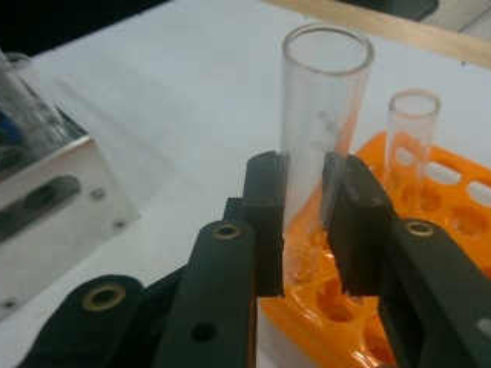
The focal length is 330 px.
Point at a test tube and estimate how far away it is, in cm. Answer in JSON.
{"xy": [413, 111], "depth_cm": 10.5}
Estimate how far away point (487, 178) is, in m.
0.17
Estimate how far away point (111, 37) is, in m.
0.41
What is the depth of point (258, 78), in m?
0.33
